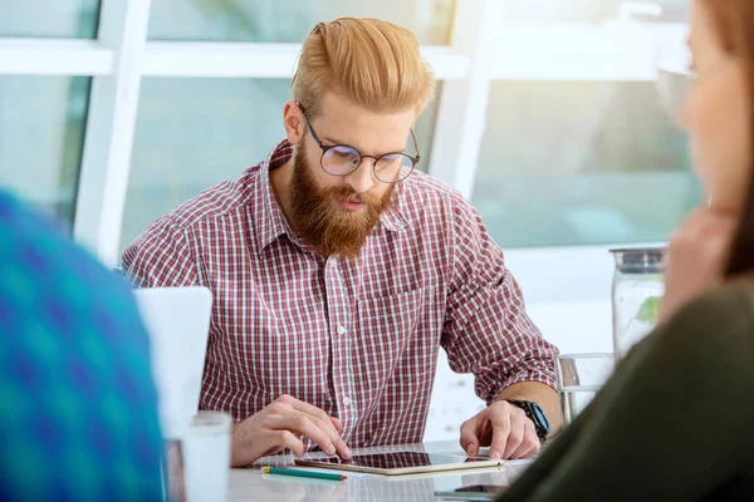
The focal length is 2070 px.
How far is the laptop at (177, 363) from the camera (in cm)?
209.5
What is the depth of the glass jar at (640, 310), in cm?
216.0
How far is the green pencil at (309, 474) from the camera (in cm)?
227.4
